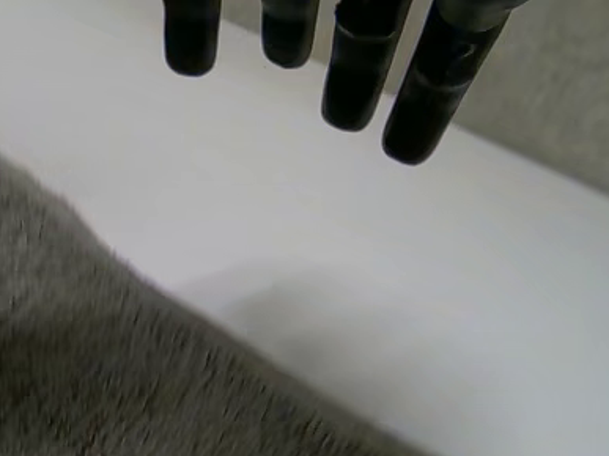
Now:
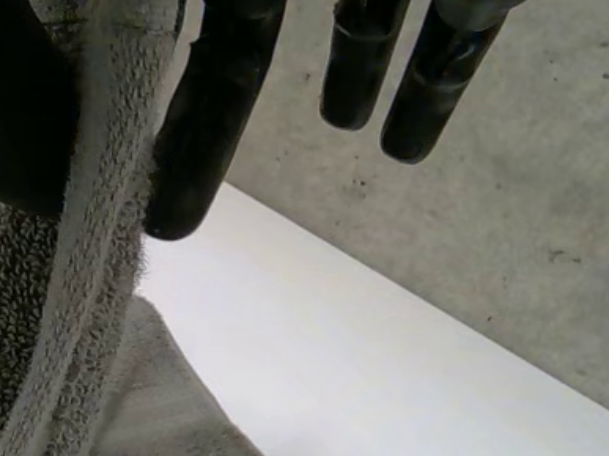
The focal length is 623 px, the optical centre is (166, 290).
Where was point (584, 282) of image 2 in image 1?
out of view
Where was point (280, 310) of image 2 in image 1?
[578, 305]
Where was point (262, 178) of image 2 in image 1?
[514, 117]
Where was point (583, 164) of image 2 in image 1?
out of view
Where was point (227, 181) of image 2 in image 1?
[461, 125]
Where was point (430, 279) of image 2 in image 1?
out of view
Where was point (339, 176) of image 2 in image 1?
out of view
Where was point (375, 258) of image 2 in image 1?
out of view
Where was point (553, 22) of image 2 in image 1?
out of view
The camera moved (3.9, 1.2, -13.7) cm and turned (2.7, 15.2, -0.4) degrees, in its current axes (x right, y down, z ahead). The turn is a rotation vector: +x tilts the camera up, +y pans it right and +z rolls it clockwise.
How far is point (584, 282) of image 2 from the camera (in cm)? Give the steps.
In image 1: out of view, so can't triangulate
Depth by eye ≈ 59.2 cm
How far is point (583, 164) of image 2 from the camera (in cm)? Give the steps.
In image 1: out of view, so can't triangulate
Depth by eye ≈ 57.3 cm
